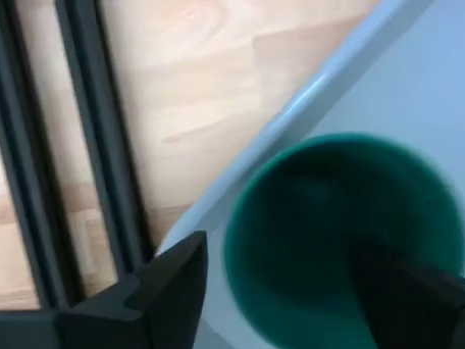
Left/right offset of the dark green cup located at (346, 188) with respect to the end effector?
right by 0.048 meters

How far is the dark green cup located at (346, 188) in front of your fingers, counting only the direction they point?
0.084 meters

